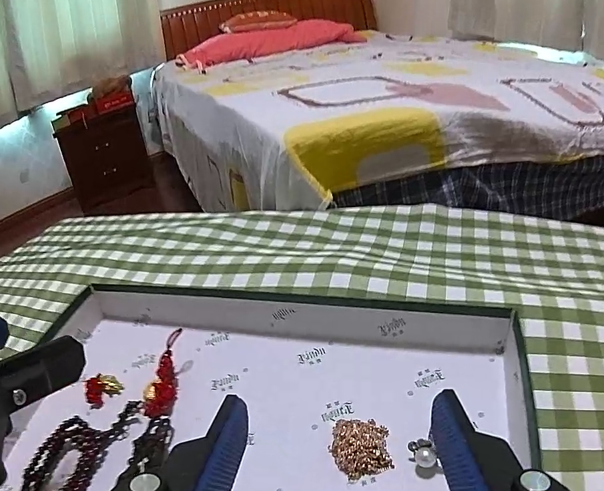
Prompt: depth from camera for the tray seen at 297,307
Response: around 265 mm

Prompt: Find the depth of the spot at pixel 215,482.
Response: around 78 mm

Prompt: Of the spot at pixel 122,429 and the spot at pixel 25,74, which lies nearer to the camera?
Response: the spot at pixel 122,429

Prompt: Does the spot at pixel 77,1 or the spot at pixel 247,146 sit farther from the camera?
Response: the spot at pixel 77,1

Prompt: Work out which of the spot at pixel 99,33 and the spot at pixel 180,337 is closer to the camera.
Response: the spot at pixel 180,337

